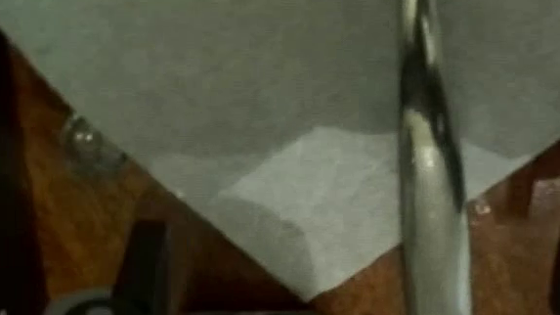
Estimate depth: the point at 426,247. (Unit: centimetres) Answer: Around 18.0 cm.
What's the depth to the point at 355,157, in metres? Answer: I'd say 0.177 m.
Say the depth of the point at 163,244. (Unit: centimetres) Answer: Maybe 14.4 cm.
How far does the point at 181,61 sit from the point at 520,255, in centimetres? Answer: My estimate is 9.9 cm.
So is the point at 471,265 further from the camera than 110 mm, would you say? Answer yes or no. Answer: Yes.
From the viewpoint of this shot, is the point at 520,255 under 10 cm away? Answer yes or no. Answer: No.
